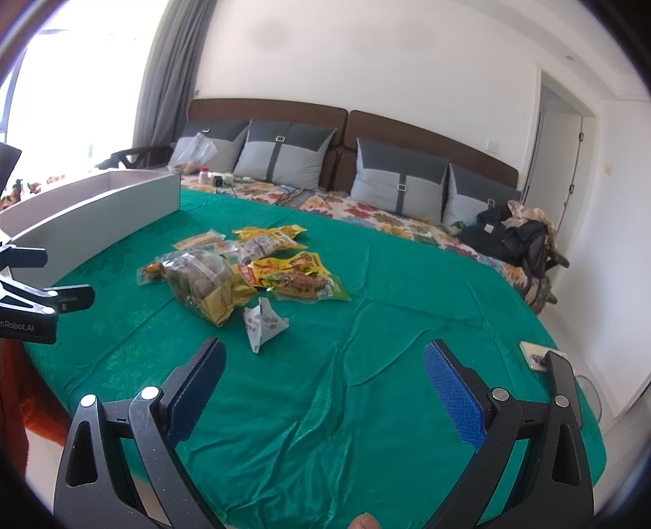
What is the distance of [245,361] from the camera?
233 mm

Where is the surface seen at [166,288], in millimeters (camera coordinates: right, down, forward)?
(-216, 26, 301)

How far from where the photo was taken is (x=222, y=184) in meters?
1.173

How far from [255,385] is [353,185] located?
1.364 m

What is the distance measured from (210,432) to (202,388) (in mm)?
121

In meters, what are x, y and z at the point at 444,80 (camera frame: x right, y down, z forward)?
(0.840, -1.289, 1.200)

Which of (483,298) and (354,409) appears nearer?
(354,409)

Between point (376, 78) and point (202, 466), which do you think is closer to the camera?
point (202, 466)

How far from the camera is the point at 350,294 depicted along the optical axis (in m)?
0.385

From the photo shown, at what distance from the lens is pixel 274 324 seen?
0.857 ft

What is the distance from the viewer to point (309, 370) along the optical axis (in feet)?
0.790

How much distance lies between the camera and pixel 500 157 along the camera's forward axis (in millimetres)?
1316

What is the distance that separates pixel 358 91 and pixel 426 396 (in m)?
1.735

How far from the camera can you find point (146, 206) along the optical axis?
437mm

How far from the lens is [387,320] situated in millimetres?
342

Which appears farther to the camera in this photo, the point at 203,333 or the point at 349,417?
the point at 203,333

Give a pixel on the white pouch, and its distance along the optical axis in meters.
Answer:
(263, 322), 0.248 meters

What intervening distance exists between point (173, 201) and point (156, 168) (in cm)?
133.8
